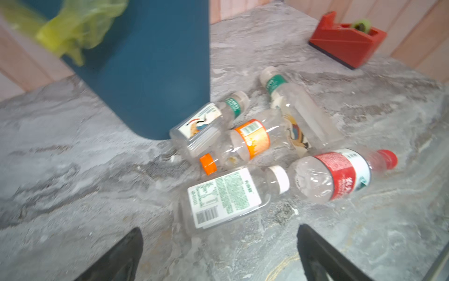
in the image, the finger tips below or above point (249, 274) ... Above
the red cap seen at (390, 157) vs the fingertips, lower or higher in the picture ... Higher
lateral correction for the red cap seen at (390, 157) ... Right
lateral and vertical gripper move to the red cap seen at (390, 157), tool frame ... 26.5 centimeters to the right; 3.6 centimeters down
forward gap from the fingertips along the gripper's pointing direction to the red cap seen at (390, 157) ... 14.3 centimeters
